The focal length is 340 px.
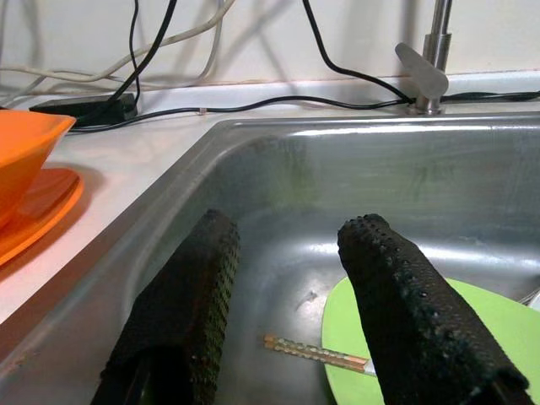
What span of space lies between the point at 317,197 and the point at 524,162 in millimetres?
237

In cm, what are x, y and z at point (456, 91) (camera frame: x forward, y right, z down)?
(44.7, 25.0, -14.5)

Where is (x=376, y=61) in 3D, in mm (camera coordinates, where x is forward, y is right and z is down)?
(456, 145, -189)

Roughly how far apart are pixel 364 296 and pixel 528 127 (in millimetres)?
397

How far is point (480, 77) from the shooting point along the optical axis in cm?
44.3

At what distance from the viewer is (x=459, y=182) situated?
15.95 inches

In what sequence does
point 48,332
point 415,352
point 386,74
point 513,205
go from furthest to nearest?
1. point 386,74
2. point 513,205
3. point 48,332
4. point 415,352

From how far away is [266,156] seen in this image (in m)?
0.38

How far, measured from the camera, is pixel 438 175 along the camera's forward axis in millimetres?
405

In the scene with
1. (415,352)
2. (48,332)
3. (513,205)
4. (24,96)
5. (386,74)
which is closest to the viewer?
(415,352)

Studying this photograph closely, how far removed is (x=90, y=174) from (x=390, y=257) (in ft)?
1.01

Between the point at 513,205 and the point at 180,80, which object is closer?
the point at 513,205

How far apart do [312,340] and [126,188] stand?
0.23 meters

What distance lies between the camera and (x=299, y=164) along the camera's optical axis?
1.323 feet

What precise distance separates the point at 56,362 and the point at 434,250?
42.4 cm

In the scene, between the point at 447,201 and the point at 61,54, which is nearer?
the point at 447,201

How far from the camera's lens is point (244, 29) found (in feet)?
1.51

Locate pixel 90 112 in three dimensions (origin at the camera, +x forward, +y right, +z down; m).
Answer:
(0.468, -0.251, -0.122)

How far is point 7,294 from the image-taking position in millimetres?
168

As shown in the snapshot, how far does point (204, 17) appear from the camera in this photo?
0.45 meters

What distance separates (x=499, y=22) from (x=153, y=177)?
0.45 meters

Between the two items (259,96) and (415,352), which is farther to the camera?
(259,96)

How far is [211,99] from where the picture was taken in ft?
1.62
